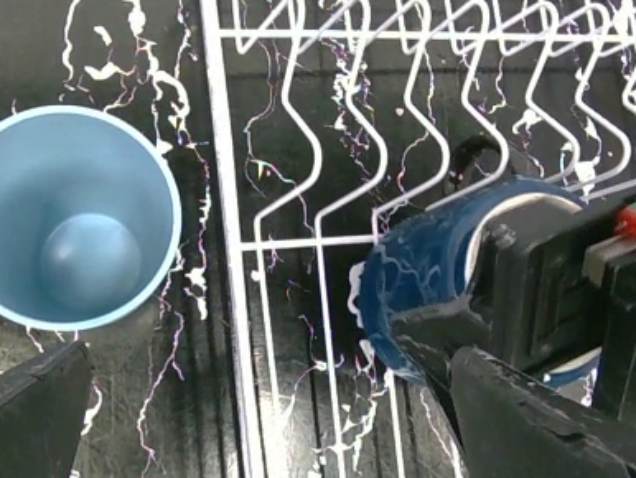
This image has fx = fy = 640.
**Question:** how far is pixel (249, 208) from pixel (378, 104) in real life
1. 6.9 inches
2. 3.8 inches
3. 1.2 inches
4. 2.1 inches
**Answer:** 2. 3.8 inches

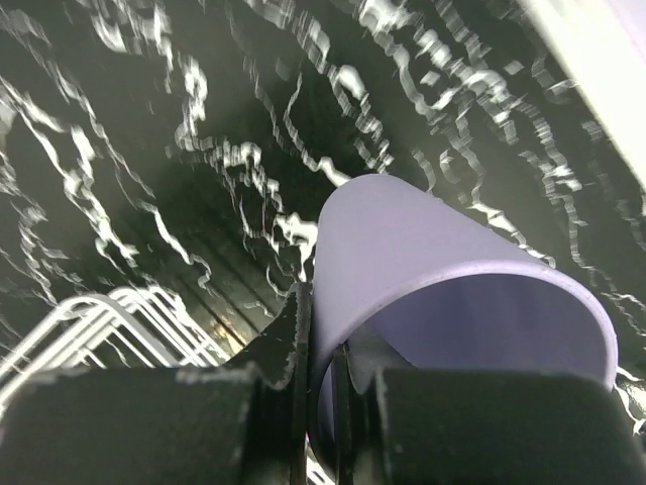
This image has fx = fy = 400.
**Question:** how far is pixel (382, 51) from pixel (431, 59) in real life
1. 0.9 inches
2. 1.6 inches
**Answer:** 2. 1.6 inches

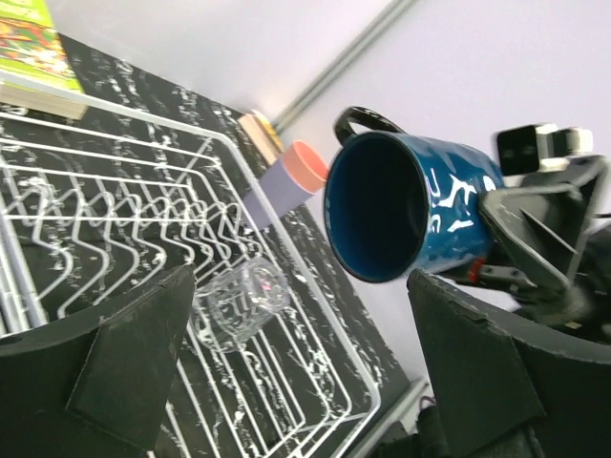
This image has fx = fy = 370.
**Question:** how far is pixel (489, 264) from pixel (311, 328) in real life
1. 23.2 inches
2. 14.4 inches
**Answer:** 2. 14.4 inches

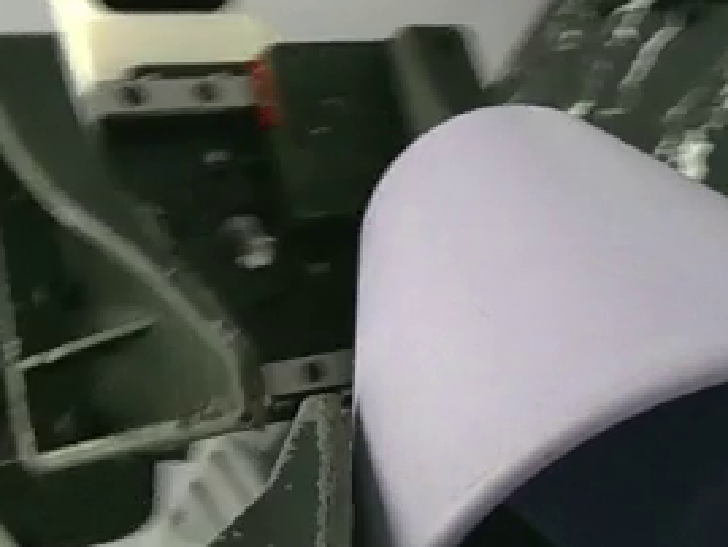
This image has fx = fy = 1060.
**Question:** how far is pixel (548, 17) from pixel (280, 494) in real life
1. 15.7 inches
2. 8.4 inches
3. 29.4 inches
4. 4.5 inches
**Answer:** 3. 29.4 inches

